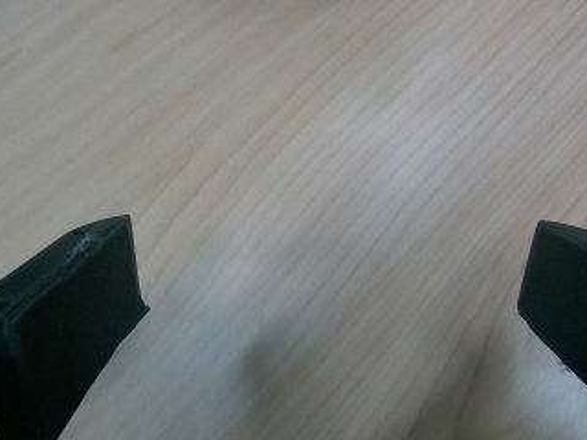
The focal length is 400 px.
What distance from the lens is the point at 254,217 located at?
0.144 metres

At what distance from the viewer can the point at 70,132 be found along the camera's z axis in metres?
0.184

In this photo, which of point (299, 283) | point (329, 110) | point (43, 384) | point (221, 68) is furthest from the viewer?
point (221, 68)

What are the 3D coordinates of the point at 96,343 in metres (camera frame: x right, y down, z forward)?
(-0.037, 0.023, 0.074)

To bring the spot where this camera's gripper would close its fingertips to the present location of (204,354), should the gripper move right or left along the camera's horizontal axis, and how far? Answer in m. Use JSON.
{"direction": "left", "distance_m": 0.037}

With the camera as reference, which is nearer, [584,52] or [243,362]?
[243,362]

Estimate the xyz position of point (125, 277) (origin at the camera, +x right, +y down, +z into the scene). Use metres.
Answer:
(-0.035, 0.012, 0.083)

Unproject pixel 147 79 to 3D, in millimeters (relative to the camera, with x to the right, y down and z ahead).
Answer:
(-69, -67, 189)

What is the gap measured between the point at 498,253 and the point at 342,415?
0.066 meters

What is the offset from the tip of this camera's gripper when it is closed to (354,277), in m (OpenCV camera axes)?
(0.010, 0.011, 0.012)

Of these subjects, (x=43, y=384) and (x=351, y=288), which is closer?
(x=43, y=384)

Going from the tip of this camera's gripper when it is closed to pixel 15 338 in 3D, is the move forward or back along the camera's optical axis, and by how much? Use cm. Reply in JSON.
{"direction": "back", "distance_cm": 5.8}

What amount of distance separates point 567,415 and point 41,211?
0.637 ft

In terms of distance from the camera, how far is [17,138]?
0.190m

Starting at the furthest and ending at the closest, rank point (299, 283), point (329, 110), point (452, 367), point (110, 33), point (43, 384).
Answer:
1. point (110, 33)
2. point (329, 110)
3. point (299, 283)
4. point (452, 367)
5. point (43, 384)

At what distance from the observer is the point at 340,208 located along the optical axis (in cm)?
13.8

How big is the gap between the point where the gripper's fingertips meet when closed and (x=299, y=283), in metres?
0.022

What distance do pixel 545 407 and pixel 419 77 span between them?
0.118 metres

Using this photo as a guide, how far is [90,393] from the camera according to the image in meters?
0.127

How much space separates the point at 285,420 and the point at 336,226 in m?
0.062

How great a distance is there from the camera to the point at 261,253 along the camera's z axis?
137 mm

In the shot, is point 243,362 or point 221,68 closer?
point 243,362

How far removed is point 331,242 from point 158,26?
15.4 cm

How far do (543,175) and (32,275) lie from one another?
0.459ft

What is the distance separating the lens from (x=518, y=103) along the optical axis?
0.141 meters

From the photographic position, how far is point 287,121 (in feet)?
0.524

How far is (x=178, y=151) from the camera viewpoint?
6.49 inches
